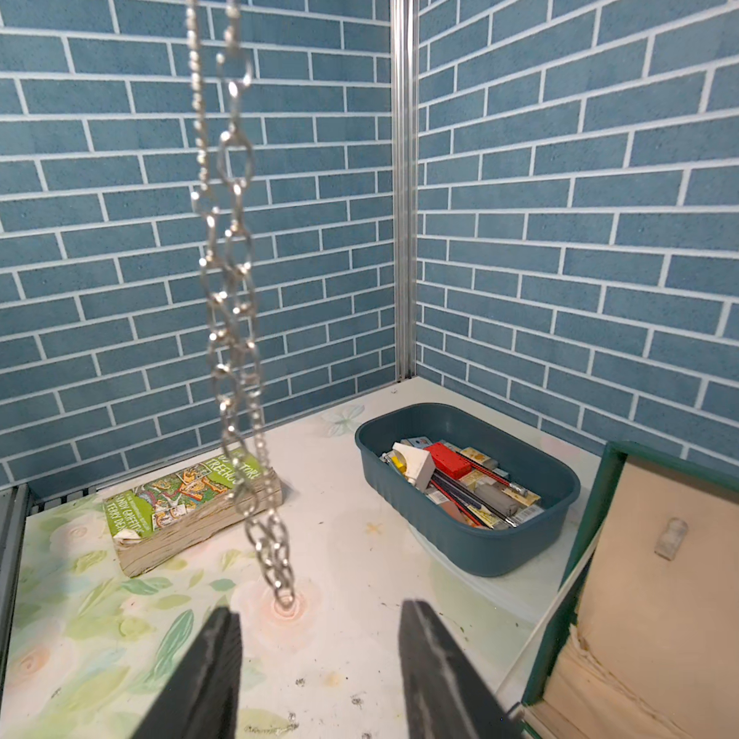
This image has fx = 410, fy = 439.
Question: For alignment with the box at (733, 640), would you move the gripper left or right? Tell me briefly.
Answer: right

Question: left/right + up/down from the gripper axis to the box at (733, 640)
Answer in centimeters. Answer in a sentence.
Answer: It's 20.7 cm right and 10.8 cm down in the gripper's frame.

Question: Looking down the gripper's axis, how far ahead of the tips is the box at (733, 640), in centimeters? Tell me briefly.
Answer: Roughly 6.9 cm ahead of the tips.

